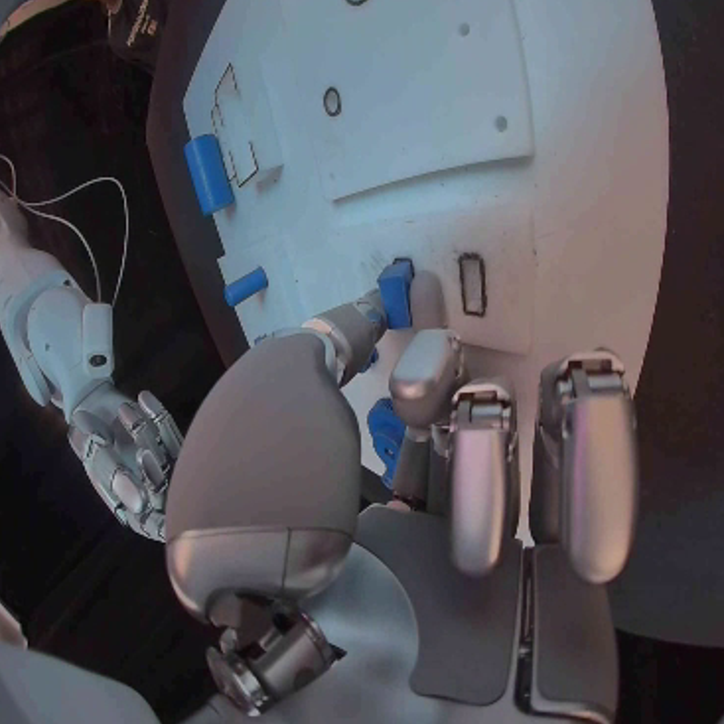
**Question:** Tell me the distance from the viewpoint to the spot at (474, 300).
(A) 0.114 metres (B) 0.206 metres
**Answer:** (A)

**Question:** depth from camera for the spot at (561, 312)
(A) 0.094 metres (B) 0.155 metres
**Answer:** (A)

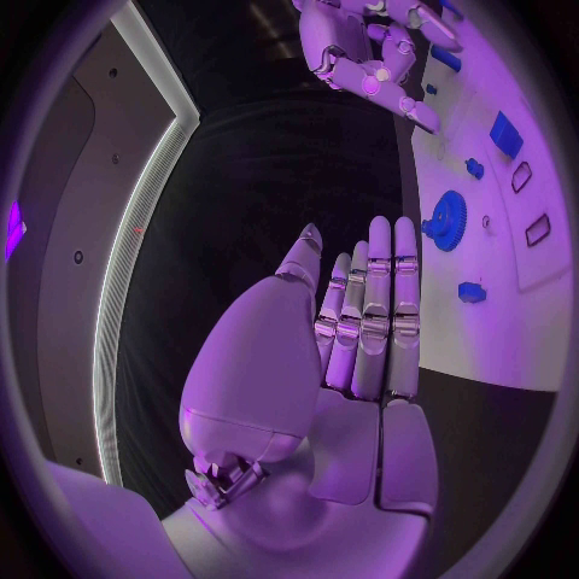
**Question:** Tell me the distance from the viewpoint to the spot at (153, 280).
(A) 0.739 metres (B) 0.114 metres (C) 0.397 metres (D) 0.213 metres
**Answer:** (A)

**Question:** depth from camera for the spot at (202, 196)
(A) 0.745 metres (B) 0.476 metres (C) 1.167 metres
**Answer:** (A)

